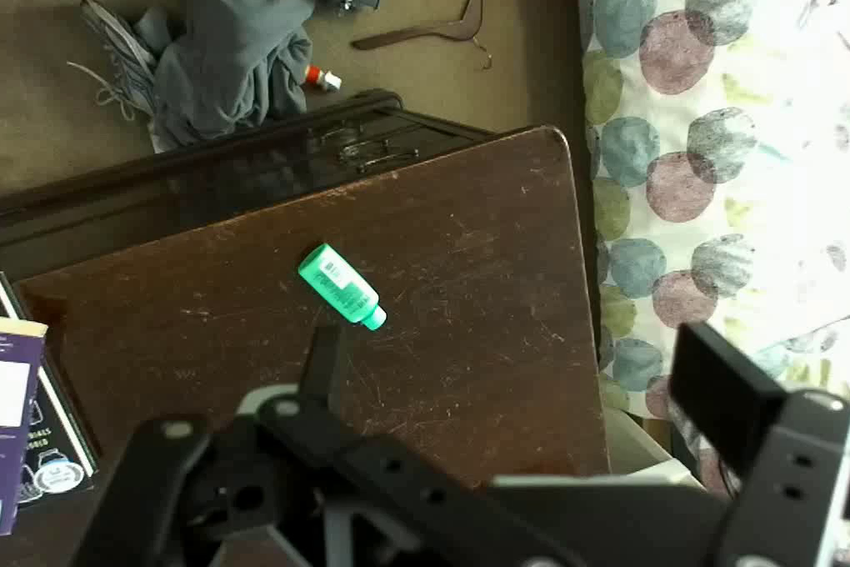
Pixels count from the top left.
1. How broad is the bottle at 324,269?
(1) 26 mm
(2) 40 mm
(2) 40 mm
2. Camera distance of the bottle at 324,269?
(1) 835 mm
(2) 568 mm
(3) 387 mm
(2) 568 mm
3. From the image, estimate how long the bottle at 324,269 really is.
(1) 206 mm
(2) 418 mm
(3) 102 mm
(4) 50 mm
(3) 102 mm
4. How far away does the shoe at 128,90 sit from the point where this was shot?
(1) 1171 mm
(2) 260 mm
(3) 551 mm
(1) 1171 mm
